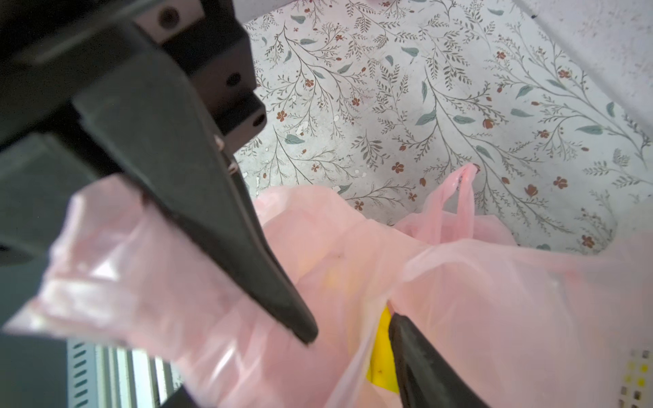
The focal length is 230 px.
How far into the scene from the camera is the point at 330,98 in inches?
15.28

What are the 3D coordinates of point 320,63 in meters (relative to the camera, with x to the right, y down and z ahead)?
(-0.006, -0.230, 0.413)

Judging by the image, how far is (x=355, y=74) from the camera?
1.300 ft

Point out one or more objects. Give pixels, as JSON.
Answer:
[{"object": "banana", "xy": [380, 356]}, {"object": "loose bag handle", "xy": [466, 209]}]

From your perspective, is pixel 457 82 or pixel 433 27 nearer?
pixel 457 82

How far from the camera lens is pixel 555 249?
0.286 metres

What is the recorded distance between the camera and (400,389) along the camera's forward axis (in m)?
0.085

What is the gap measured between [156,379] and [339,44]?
1.823 ft

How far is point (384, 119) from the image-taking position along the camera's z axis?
1.199ft

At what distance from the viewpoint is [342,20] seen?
0.437 metres

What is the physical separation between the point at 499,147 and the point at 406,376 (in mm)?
362

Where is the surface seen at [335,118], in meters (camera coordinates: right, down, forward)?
(0.018, -0.124, 0.375)

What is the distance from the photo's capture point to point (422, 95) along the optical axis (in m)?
0.370

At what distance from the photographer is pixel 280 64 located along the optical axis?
42.2 cm

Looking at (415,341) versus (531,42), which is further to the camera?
(531,42)

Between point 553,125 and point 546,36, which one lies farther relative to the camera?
point 546,36

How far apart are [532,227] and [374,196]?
0.672 feet

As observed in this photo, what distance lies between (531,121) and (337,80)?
303mm
